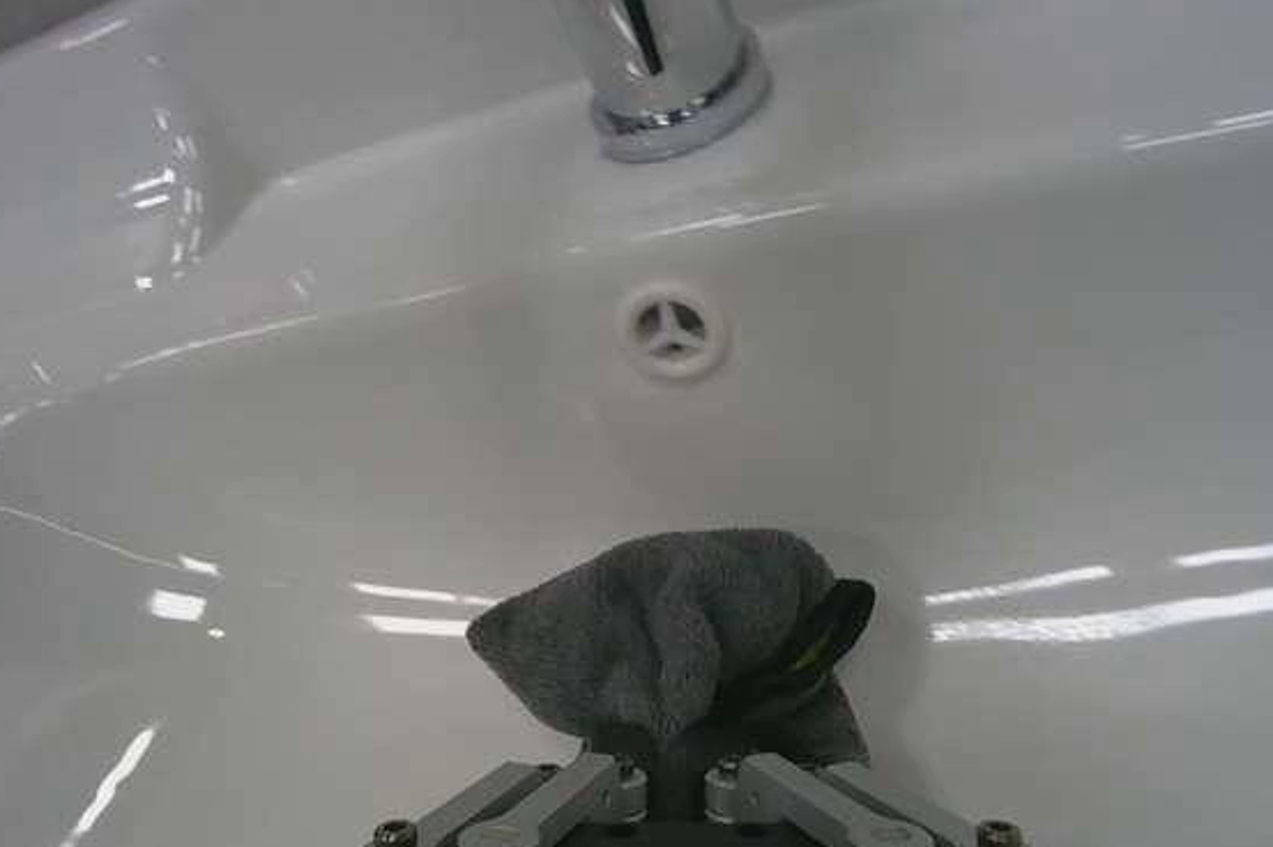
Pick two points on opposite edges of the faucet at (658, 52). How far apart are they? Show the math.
True size ≈ 4.1 cm
Edges: (590, 75), (743, 25)
Apparent size = √((743 − 590)² + (75 − 25)²) = 161 px
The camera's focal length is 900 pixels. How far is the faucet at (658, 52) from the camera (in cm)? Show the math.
Distance = focal length × true size ÷ apparent size = 900 × 4.1 ÷ 161 = 22.9 cm
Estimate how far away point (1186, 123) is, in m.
0.176
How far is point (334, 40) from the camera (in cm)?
29.0
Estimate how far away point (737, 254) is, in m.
0.213
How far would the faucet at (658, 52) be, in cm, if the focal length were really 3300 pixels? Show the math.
Distance = focal length × true size ÷ apparent size = 3300 × 4.1 ÷ 161 = 84.0 cm
